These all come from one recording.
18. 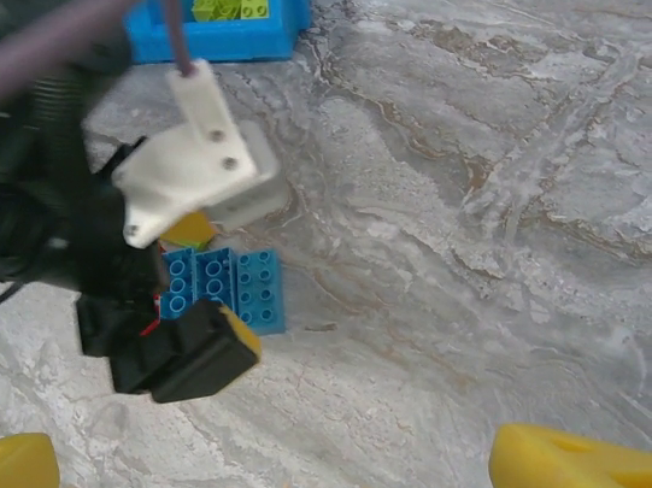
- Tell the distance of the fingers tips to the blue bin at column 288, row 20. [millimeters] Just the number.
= 441
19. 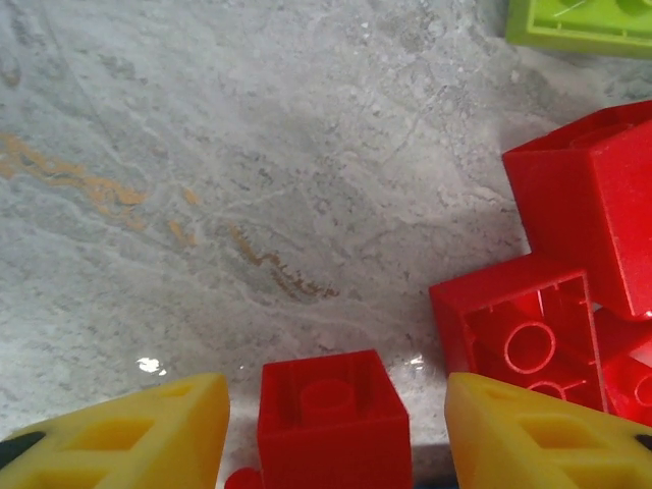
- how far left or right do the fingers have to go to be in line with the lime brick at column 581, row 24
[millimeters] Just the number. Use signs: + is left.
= -56
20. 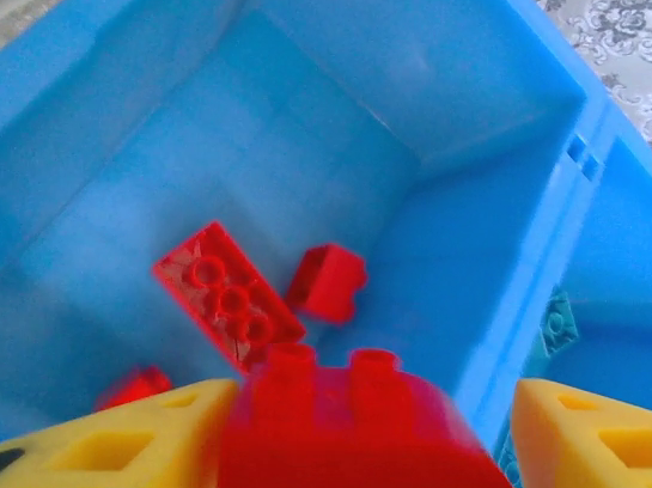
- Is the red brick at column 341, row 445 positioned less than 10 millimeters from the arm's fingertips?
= Nope.
